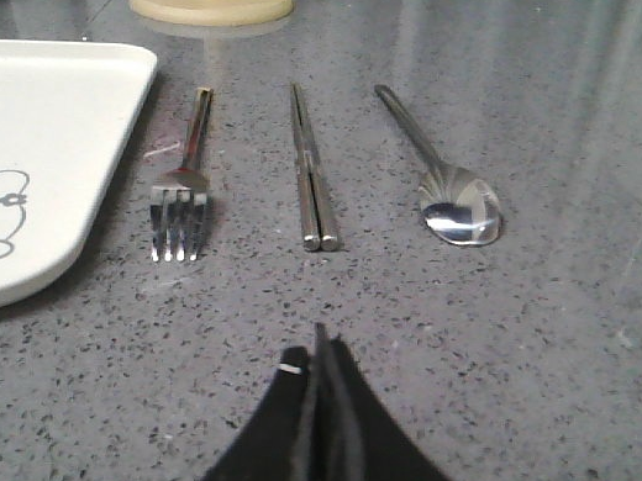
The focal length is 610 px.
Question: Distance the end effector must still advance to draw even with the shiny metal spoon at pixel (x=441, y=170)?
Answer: About 18.4 centimeters, forward only.

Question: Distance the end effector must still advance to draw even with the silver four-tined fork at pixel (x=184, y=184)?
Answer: About 14.9 centimeters, forward only.

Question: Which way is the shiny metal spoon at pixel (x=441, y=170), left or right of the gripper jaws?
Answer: Right, as far as I can tell.

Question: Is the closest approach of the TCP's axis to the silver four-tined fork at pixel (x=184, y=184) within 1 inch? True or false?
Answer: False.

